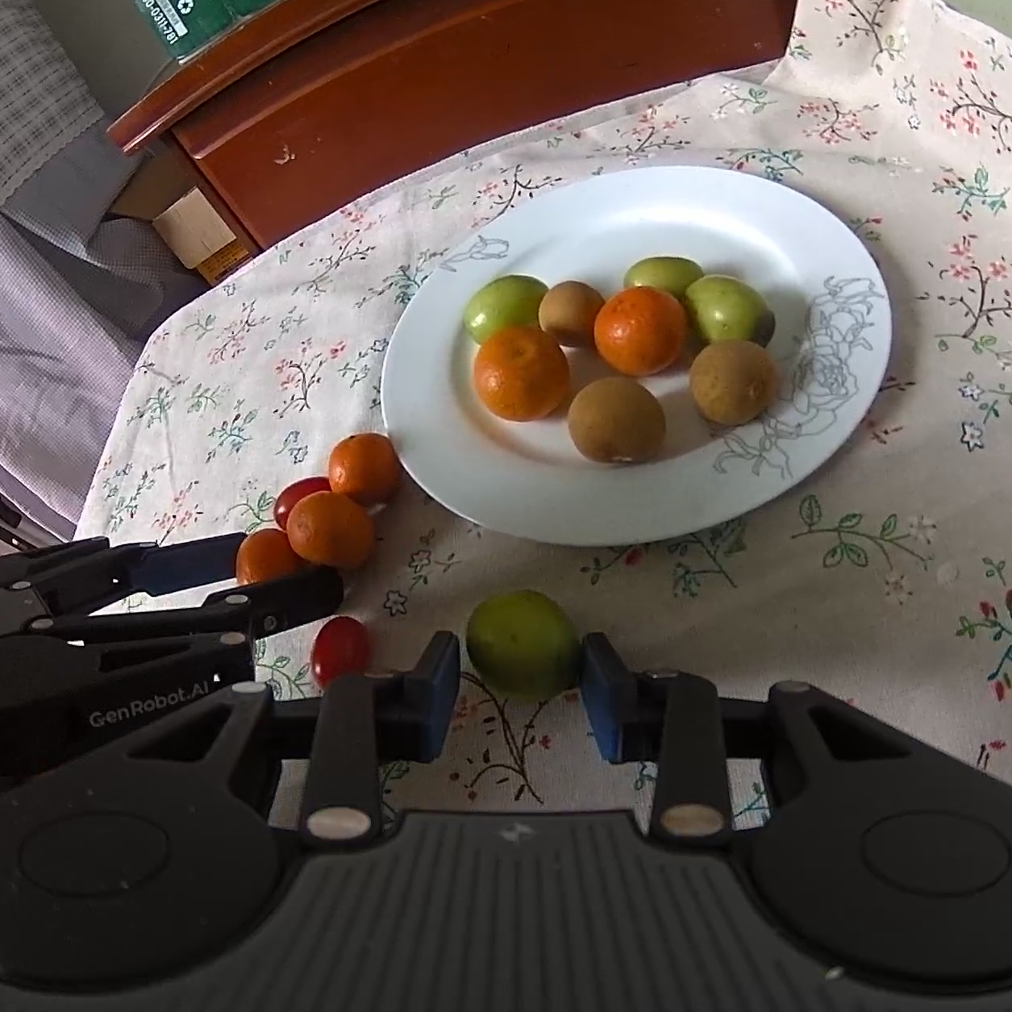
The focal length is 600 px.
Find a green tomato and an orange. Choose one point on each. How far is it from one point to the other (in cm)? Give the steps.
Green tomato: at (511, 300), depth ≈ 22.6 cm
Orange: at (520, 365), depth ≈ 19.9 cm
Offset in the image plane ≈ 3.3 cm
Depth offset = 22.6 - 19.9 = 2.7 cm
Straight-line distance = √(offset in the image plane² + depth offset²) = √(3.3² + 2.7²) = 4.3 cm
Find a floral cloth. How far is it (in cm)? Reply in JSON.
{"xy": [968, 576], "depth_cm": 13.6}
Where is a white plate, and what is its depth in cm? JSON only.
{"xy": [520, 478], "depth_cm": 20.1}
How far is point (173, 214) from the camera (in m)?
0.47
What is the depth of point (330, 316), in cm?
32.4
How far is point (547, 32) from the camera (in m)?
0.28
